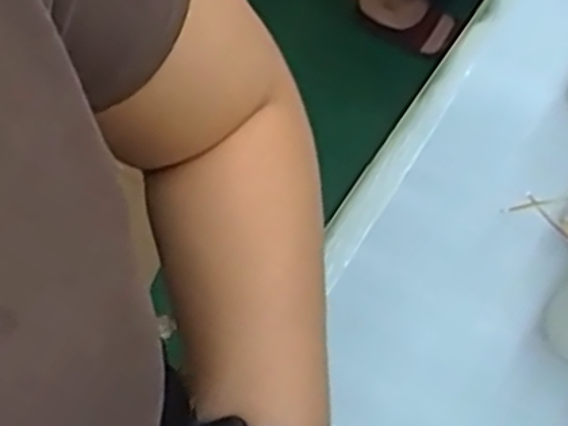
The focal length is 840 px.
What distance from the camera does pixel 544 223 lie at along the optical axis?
0.541 metres

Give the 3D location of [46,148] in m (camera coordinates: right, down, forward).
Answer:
(-0.052, -0.014, 0.179)

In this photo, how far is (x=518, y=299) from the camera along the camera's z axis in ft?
1.745

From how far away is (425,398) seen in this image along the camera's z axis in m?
0.510

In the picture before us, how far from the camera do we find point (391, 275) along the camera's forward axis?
545mm

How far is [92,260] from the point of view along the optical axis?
196mm

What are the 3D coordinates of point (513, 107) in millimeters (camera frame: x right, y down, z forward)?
(154, -70, 602)

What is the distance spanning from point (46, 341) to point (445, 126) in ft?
1.447

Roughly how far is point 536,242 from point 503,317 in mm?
51

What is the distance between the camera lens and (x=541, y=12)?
0.658 metres

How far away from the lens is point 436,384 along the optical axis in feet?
1.684

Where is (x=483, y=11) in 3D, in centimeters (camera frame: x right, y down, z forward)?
(14.6, -14.7, 66.1)

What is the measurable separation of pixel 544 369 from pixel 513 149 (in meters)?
0.146

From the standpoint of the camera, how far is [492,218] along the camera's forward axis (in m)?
0.550

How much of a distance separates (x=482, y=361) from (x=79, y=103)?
0.389 m

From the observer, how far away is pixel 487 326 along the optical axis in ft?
1.734
